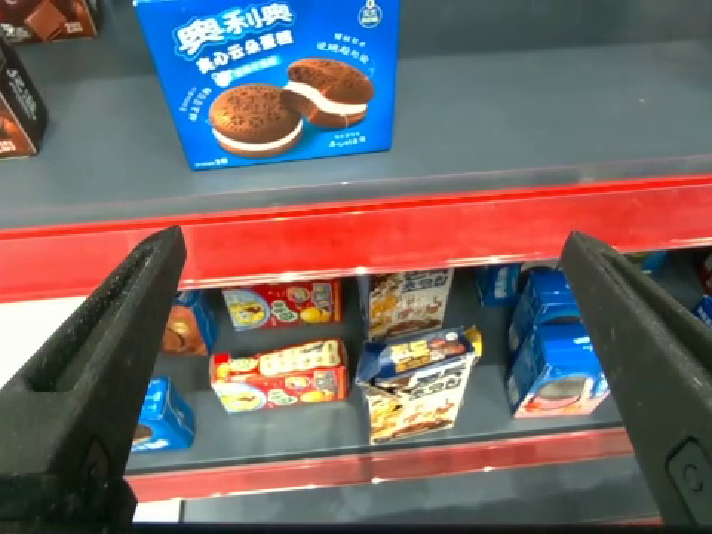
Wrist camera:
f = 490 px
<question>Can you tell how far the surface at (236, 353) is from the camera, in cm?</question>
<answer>64.2 centimeters</answer>
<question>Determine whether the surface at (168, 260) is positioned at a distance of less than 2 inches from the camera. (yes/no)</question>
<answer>no</answer>
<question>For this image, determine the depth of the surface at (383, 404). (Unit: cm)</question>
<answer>49.4 centimeters</answer>
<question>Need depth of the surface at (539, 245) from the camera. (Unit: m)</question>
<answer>0.267 meters</answer>
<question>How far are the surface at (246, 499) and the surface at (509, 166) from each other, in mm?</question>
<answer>558 millimeters</answer>
